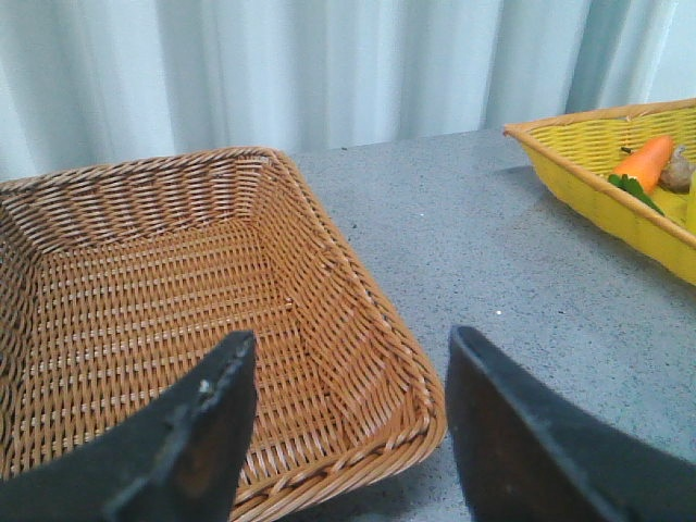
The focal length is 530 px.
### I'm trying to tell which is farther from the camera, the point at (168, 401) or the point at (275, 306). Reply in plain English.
For the point at (168, 401) versus the point at (275, 306), the deeper object is the point at (275, 306).

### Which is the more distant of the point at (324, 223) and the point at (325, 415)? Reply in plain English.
Checking the point at (324, 223) against the point at (325, 415), the farther from the camera turns out to be the point at (324, 223).

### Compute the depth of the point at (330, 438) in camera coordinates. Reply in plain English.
In this image, the depth of the point at (330, 438) is roughly 28.5 cm.

